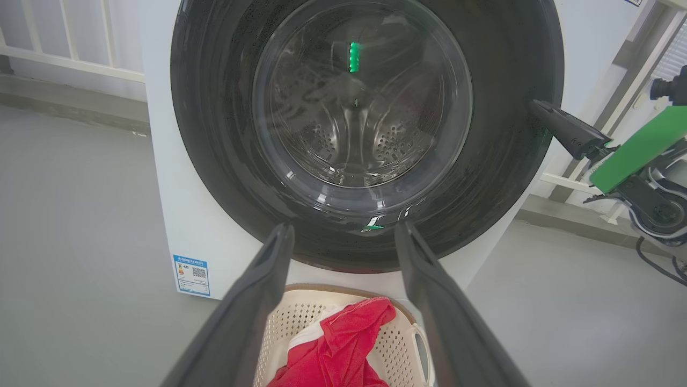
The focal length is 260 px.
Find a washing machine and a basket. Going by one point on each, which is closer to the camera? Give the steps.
Washing machine: pixel (342, 121), depth ≈ 39.8 cm
Basket: pixel (394, 359), depth ≈ 48.6 cm
Depths: 39.8 < 48.6
Closer: washing machine
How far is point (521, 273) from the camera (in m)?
0.927
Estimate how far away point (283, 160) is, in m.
0.417
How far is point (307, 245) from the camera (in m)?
0.422
